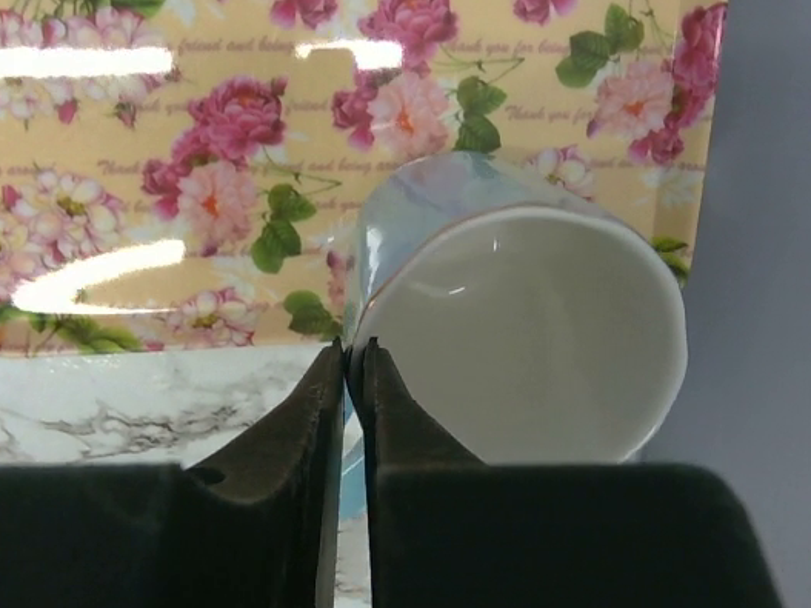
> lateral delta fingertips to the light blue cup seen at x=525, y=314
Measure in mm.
right 55
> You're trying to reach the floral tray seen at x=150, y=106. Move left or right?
left
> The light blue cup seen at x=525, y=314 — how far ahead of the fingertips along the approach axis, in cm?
4.2
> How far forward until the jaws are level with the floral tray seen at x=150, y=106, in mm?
111
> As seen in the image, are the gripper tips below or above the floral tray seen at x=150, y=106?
below
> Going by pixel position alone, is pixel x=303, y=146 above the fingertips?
yes
